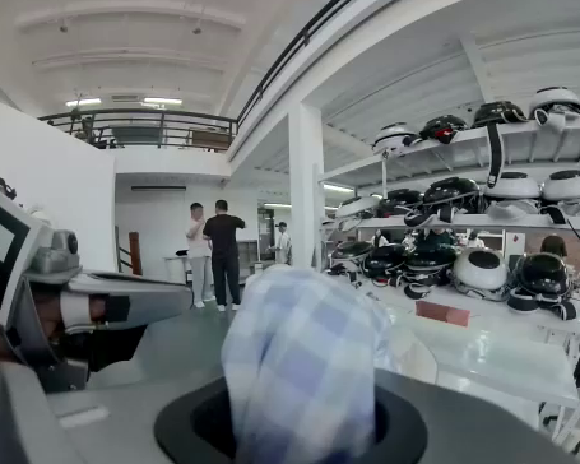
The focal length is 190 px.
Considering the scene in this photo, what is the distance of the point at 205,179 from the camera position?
13.530ft

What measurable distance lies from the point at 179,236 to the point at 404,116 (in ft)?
15.308

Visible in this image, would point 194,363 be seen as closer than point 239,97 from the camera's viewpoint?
Yes

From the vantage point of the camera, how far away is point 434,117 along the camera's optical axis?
1.938 m

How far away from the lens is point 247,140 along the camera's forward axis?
2.856 m

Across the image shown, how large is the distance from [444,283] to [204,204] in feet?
15.249

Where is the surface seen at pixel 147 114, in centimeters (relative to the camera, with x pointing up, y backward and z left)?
(238.8, -305.4, 272.2)

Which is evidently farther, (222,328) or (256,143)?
(256,143)

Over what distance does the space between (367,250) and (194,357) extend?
1.818 m

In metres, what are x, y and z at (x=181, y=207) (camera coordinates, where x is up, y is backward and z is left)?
(0.626, -4.138, 2.469)

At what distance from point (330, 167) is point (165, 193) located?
359.3 cm

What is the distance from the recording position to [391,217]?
1.077 meters

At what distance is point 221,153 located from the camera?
367.6 centimetres

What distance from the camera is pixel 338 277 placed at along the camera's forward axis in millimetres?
1426

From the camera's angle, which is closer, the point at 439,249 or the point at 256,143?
the point at 439,249

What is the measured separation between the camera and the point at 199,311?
255.9 cm

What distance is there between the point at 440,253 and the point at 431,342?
0.599 metres

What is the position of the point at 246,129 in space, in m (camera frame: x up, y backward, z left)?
(1.490, -2.659, 0.615)

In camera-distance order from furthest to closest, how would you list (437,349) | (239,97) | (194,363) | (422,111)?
(239,97)
(422,111)
(194,363)
(437,349)

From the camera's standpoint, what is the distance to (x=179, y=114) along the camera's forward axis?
128.62 inches

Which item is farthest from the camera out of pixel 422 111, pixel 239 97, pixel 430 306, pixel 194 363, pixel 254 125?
pixel 239 97

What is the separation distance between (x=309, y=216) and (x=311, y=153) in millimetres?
575

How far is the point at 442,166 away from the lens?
115.7 cm
